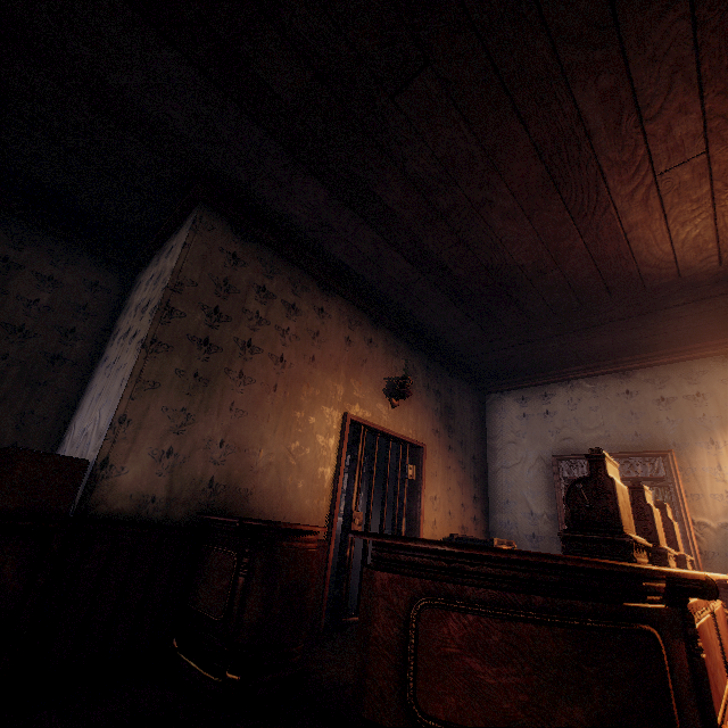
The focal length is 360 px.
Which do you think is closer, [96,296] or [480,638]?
[480,638]

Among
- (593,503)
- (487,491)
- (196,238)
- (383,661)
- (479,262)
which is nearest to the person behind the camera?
(383,661)

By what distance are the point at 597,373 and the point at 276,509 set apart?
5466 mm

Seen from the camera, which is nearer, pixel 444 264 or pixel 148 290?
pixel 148 290

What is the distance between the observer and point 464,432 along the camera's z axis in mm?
6418

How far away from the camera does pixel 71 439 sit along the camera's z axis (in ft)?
11.6

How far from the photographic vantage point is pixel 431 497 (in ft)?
17.4

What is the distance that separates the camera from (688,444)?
497 cm

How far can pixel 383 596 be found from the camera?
5.51 feet

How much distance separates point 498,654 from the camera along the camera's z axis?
1.43 m

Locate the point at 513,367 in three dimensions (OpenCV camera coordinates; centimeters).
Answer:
(270, 7, 658)

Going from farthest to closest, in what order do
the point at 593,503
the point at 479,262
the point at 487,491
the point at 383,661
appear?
1. the point at 487,491
2. the point at 479,262
3. the point at 593,503
4. the point at 383,661

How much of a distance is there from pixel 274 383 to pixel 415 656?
8.89 feet

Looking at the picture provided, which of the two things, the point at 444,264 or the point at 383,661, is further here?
the point at 444,264

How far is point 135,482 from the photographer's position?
8.80ft

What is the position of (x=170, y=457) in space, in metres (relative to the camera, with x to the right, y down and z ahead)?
(-1.54, 0.74, 2.89)

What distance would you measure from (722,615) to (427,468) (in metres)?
3.17

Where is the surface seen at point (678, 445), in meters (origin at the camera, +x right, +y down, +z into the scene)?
(4.35, 1.13, 5.04)

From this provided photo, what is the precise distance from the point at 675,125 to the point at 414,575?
11.8ft

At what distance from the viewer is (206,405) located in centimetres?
319

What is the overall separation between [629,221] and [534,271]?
0.99m

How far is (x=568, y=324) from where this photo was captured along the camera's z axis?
5.16 metres

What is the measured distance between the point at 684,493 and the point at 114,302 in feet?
25.6
